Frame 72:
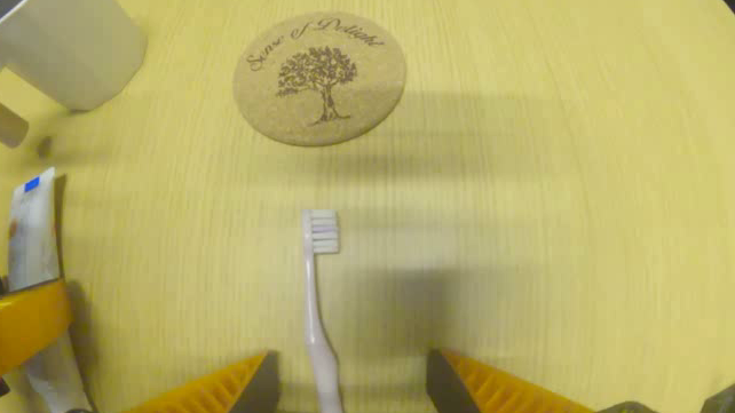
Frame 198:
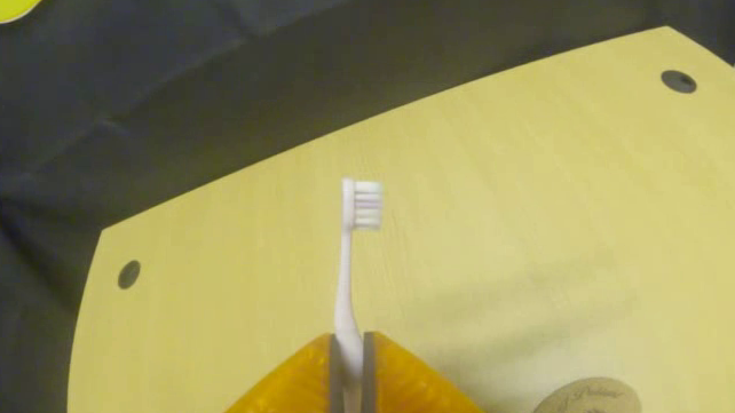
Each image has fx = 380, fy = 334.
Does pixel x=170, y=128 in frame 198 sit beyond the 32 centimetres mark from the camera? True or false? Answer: true
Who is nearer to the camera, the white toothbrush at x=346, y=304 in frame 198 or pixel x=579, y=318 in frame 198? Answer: the white toothbrush at x=346, y=304 in frame 198
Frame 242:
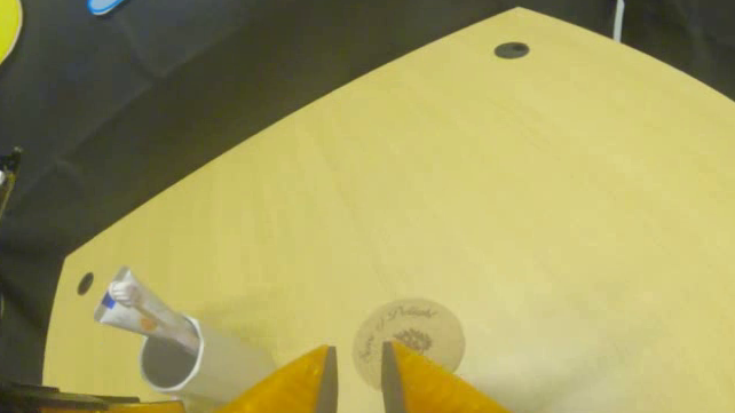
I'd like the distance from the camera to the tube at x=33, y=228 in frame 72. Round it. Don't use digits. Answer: seventeen centimetres
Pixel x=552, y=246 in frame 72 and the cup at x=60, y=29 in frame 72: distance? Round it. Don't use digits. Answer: twenty-nine centimetres
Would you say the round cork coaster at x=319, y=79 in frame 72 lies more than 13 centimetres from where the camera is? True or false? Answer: true
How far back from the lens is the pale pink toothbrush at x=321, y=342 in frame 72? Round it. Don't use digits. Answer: sixteen centimetres
